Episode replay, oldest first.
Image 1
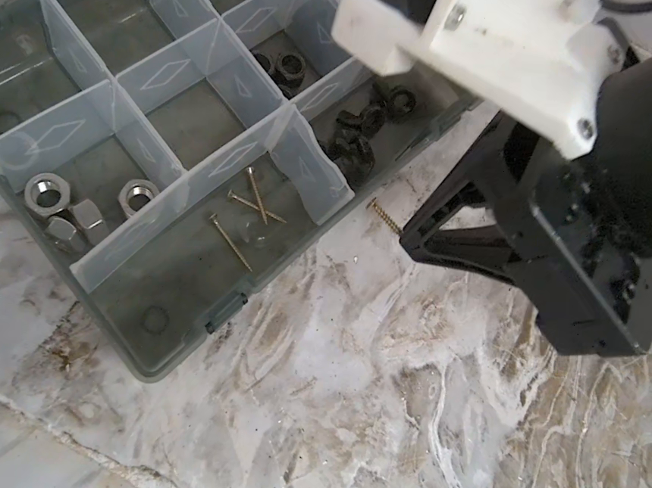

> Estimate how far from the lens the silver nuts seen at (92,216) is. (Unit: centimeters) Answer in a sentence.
The distance between the lens and the silver nuts seen at (92,216) is 26.4 centimeters.
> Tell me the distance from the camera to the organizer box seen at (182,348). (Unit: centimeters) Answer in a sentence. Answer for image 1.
The organizer box seen at (182,348) is at a depth of 25.5 centimeters.
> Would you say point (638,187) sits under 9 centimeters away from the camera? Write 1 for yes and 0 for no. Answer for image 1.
0
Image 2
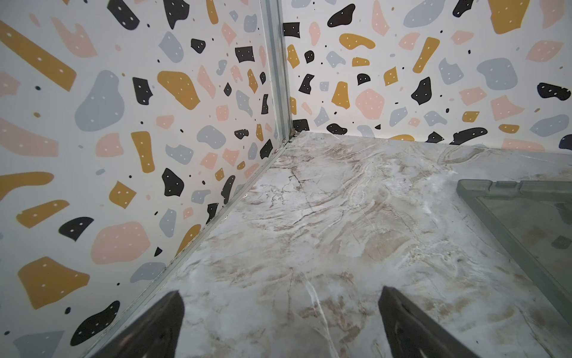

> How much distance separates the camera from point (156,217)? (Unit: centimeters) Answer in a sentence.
The z-distance from the camera to point (156,217) is 28.5 centimeters.
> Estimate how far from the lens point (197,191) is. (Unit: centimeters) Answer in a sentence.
Relative to the camera, point (197,191) sits at a depth of 33.9 centimeters.
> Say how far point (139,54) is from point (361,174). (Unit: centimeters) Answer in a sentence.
The estimated distance from point (361,174) to point (139,54) is 34.3 centimeters.
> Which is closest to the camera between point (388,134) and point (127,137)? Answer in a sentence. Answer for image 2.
Of point (127,137) and point (388,134), the one nearer the lens is point (127,137).
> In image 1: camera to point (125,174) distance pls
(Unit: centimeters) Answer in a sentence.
Point (125,174) has a depth from the camera of 30.5 centimeters.
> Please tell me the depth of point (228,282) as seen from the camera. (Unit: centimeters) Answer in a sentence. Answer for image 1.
In camera coordinates, point (228,282) has a depth of 30.5 centimeters.
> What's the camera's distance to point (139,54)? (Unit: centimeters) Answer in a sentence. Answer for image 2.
The photo places point (139,54) at a depth of 23.6 centimeters.
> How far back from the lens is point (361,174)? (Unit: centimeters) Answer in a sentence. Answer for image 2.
The depth of point (361,174) is 34.0 centimeters.
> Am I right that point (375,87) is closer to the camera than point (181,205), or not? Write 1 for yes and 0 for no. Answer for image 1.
0
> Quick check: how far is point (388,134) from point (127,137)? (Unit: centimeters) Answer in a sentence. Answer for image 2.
A string stretched from point (388,134) to point (127,137) would measure 46.9 centimeters.
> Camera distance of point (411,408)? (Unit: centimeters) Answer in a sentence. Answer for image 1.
Measured from the camera, point (411,408) is 32.3 centimeters away.
